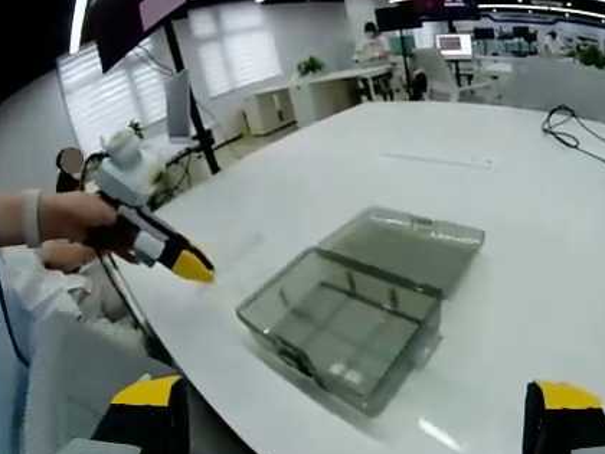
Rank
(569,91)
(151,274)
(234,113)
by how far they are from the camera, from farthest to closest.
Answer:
(234,113), (569,91), (151,274)

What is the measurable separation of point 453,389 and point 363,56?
14.247 feet

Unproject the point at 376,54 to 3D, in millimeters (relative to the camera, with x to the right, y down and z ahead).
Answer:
(899, -2371, 3582)

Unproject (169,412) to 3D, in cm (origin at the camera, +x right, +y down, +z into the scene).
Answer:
(-4.6, 5.8, 7.9)

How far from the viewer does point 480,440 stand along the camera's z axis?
15.0 cm

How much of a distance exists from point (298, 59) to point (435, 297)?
5.953 m

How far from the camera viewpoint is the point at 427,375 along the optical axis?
21.4cm

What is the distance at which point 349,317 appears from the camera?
294mm

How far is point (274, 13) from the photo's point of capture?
4.655m

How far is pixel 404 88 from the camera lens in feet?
12.155

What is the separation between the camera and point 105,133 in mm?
3749

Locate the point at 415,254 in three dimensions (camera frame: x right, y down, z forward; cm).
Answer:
(12.1, 2.9, 31.0)

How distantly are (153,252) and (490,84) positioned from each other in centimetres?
259.2

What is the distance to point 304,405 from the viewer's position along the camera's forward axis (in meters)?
0.226

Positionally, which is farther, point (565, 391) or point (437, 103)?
point (437, 103)

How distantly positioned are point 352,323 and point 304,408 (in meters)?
0.099

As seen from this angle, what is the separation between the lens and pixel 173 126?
3.340ft

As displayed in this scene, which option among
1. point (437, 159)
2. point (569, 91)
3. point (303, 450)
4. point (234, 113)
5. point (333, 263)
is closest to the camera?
point (303, 450)

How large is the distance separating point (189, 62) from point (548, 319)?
5247 millimetres

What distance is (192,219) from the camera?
25.63 inches

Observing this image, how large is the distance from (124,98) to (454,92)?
4.392m

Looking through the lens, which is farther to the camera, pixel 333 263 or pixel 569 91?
pixel 569 91

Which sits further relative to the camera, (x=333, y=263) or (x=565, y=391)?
(x=333, y=263)
